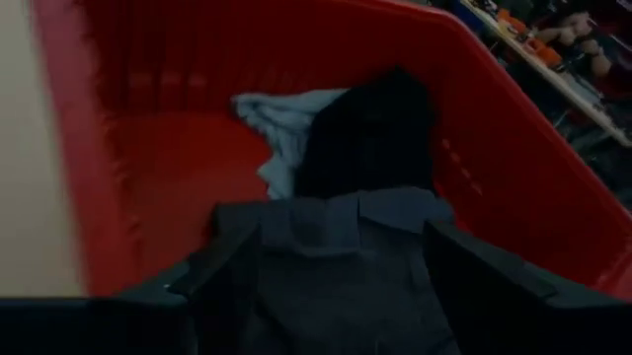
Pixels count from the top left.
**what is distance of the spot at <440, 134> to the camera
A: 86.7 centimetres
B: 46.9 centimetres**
B

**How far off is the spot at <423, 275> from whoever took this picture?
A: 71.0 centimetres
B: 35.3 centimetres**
B

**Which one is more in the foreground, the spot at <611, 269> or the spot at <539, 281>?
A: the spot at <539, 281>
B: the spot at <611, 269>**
A

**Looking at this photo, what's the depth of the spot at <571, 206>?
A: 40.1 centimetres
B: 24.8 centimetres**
A

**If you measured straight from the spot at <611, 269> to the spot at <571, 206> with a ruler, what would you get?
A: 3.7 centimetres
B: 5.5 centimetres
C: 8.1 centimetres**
C

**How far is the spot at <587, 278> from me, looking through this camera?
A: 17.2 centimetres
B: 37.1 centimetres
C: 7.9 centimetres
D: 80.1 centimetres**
B

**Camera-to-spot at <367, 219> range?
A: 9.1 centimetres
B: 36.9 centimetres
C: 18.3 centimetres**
B

